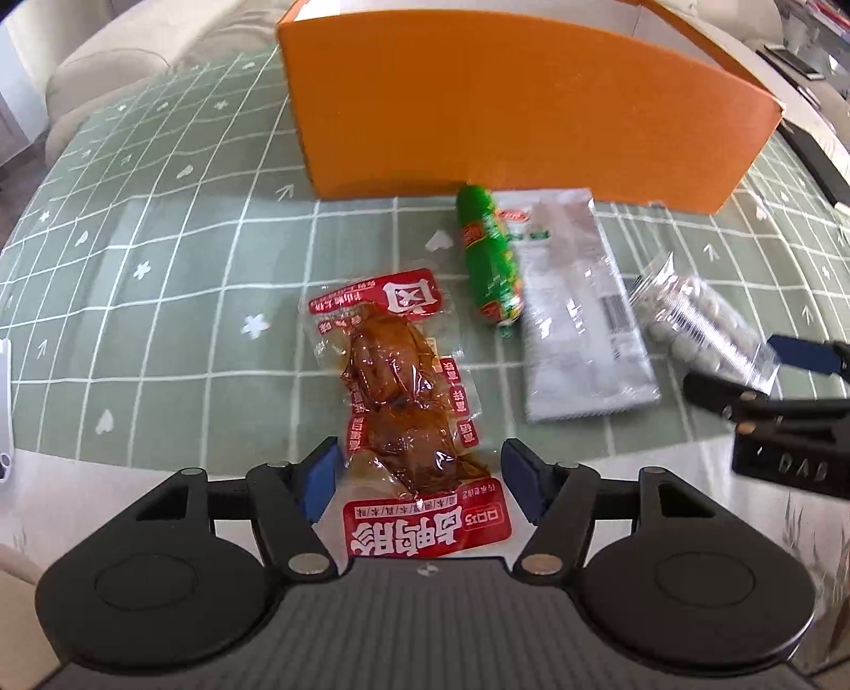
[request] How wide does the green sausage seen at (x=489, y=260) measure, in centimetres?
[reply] 2.3 centimetres
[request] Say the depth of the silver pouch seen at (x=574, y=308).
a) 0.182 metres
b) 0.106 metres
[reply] a)
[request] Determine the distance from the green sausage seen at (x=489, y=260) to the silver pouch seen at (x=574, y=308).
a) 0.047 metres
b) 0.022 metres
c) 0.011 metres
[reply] a)
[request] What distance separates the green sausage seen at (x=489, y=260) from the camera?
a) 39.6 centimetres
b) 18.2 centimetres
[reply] b)
